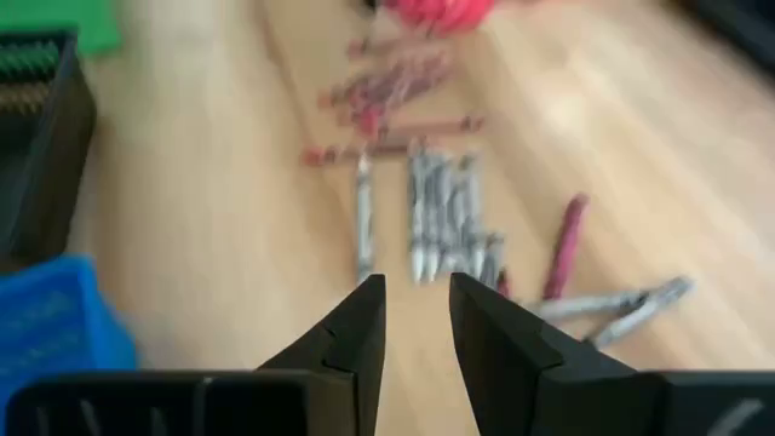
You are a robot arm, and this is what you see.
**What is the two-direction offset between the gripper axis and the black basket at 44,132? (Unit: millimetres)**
left 181; up 28

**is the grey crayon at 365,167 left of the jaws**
yep

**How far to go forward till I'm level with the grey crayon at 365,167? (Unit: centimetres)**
16.0

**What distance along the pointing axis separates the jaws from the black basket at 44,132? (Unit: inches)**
4.0

